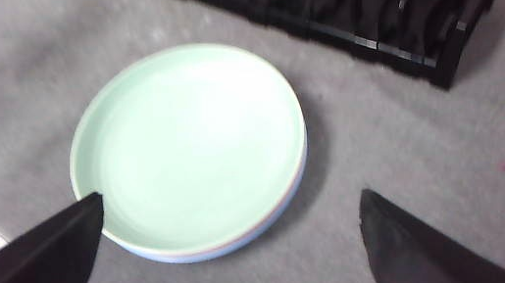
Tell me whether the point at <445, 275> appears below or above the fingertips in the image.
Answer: below
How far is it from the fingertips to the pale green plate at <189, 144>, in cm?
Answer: 29.0 centimeters
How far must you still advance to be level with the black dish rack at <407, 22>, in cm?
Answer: 27.8 centimeters
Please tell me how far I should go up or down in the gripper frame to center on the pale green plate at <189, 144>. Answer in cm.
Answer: down 11.5 centimeters
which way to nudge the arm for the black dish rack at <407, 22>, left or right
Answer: right
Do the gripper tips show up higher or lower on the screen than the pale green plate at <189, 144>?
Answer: lower
